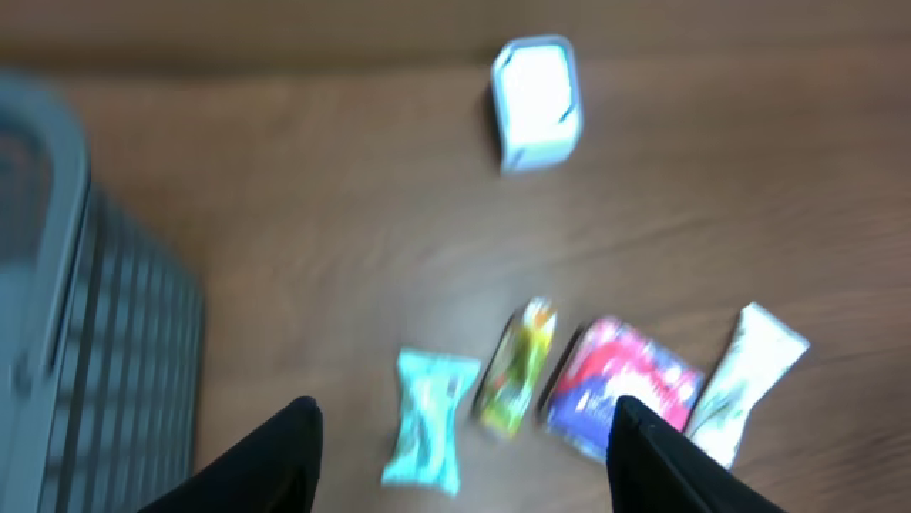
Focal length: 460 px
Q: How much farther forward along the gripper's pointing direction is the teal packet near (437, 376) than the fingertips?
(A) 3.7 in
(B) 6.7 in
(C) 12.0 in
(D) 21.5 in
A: (C)
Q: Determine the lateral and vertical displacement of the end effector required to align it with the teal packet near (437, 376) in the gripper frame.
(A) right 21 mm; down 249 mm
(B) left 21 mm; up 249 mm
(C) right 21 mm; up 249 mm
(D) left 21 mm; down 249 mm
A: (D)
